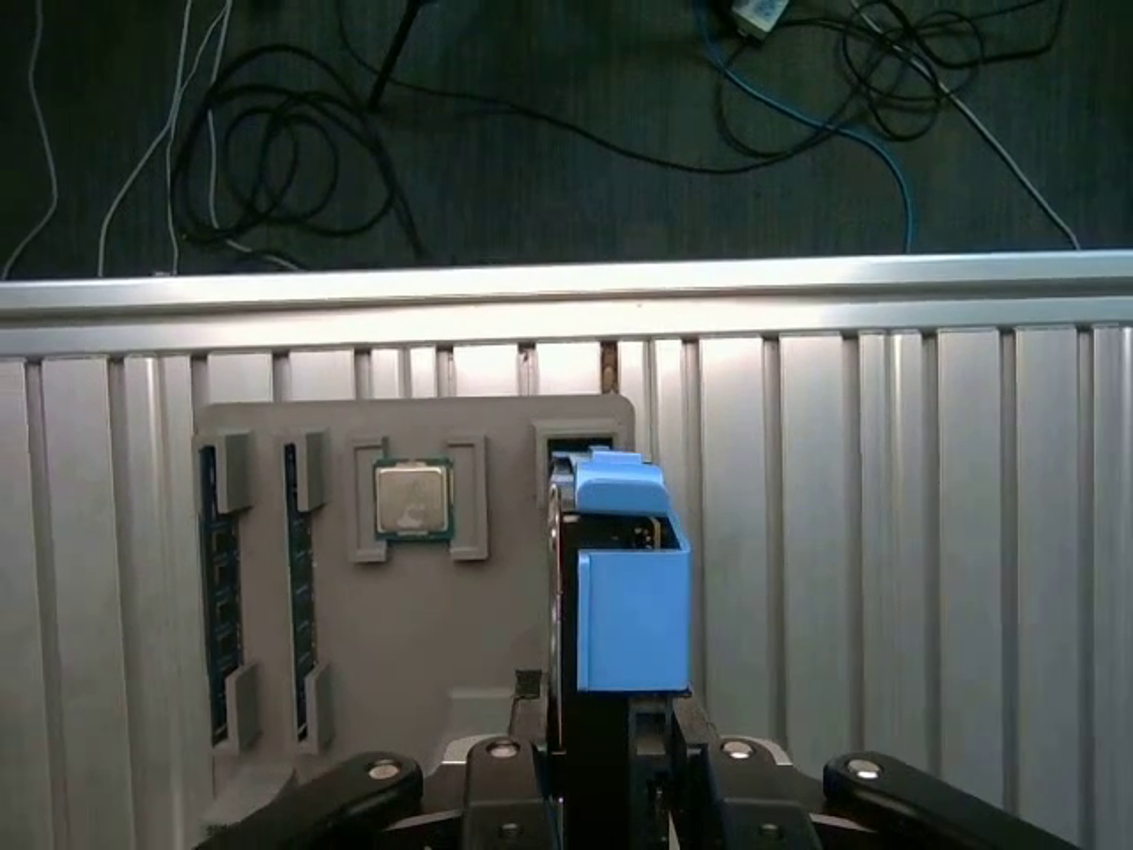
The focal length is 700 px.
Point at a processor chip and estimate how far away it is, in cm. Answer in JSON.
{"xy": [411, 487], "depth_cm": 32.2}
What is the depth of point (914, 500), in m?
0.349
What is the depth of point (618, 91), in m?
1.170
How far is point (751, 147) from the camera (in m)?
1.180
